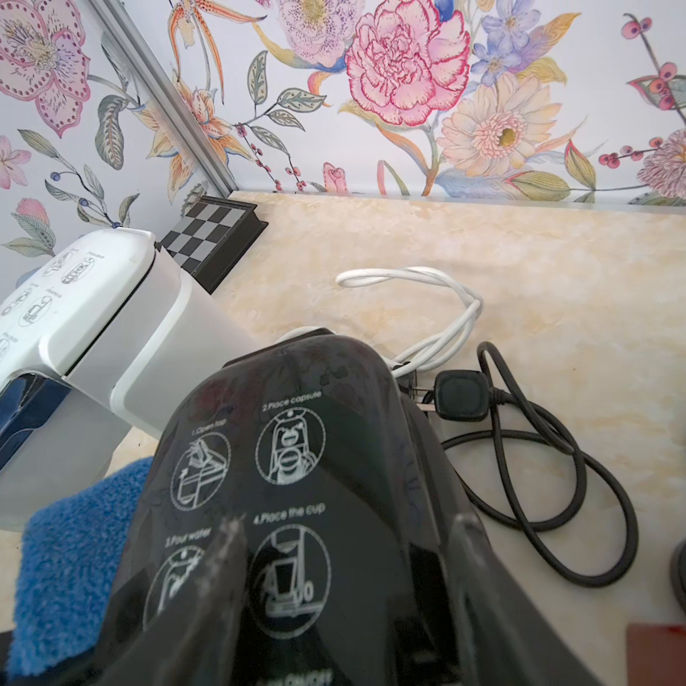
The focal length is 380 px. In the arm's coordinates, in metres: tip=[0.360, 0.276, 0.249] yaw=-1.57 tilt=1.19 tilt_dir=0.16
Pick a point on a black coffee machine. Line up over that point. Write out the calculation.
Black coffee machine: at (296, 475)
Going straight down, the gripper lands at: (348, 547)
Error right in the image ≈ -0.012 m
Error up in the image ≈ 0.016 m
Image right, in the arm's axes = (cos(yaw), sin(yaw)) = (cos(-1.57), sin(-1.57)) = (0.001, -1.000)
Image up, in the arm's axes = (-sin(yaw), cos(yaw)) = (1.000, 0.001)
Move = error right × image right + error up × image up = -0.012 × (0.001, -1.000) + 0.016 × (1.000, 0.001) = (0.016, 0.012) m
Goal = tip + move = (0.360, 0.276) + (0.016, 0.012) = (0.376, 0.288) m
Length of the move = √(0.016² + 0.012²) = 0.02000 m
Lined up already (within 0.02 m)? 0.02000 ≥ 0.02, so no
